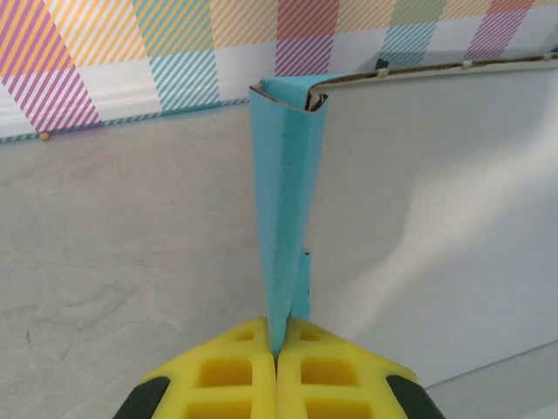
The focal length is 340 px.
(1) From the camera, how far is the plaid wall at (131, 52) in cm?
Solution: 43.0 centimeters
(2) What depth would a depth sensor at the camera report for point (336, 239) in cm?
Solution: 9.7 centimeters
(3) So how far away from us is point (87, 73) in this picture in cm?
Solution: 43.6 centimeters
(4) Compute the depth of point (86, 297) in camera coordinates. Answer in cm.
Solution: 34.9 centimeters
